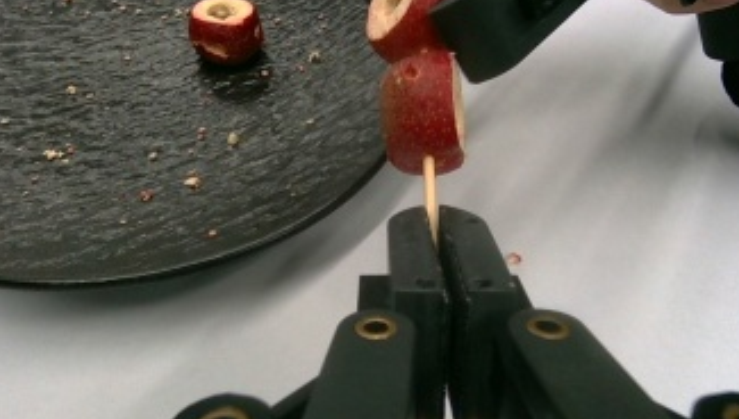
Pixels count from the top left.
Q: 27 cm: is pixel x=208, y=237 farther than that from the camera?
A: No.
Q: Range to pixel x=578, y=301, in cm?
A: 16.5 cm.
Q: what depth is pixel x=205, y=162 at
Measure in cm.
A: 18.2 cm.
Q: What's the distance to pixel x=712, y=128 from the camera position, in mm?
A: 230 mm.
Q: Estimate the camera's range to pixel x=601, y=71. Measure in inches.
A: 10.1 in.
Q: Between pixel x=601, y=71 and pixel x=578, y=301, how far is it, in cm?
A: 14.7 cm.
